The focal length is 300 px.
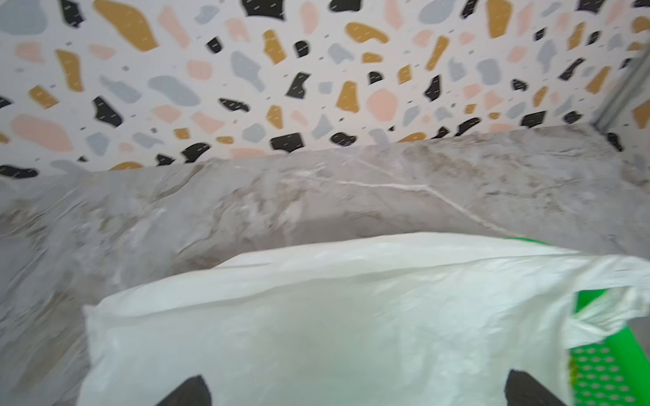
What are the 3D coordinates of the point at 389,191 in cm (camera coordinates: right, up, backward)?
(10.2, 1.5, -45.9)

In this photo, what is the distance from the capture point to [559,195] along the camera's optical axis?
44.7 cm

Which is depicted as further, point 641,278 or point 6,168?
point 6,168

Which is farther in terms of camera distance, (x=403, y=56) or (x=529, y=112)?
(x=529, y=112)

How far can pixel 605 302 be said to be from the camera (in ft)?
0.75

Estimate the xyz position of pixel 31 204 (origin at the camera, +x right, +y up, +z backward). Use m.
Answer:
(-0.392, -0.004, -0.456)

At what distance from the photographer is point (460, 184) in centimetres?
46.6

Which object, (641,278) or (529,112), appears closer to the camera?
(641,278)

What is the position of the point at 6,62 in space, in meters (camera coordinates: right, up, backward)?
(-0.357, 0.148, -0.396)

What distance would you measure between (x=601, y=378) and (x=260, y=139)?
1.668 feet

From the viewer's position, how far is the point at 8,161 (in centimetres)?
47.8

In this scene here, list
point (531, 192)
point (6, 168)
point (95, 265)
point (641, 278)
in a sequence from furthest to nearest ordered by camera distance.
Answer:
point (6, 168), point (531, 192), point (95, 265), point (641, 278)

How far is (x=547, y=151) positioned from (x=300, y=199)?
0.46 meters

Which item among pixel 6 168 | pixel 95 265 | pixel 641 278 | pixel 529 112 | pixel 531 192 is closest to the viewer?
pixel 641 278

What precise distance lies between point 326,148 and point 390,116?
0.12 metres

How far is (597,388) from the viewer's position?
0.23m

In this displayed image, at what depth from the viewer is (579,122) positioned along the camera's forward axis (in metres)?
0.57

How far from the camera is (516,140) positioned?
0.53 metres

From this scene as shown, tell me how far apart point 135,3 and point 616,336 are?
0.58 m

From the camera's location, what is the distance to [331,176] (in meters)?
0.48

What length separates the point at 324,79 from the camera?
1.517 ft

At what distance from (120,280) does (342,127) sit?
36.8cm

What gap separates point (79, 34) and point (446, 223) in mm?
498
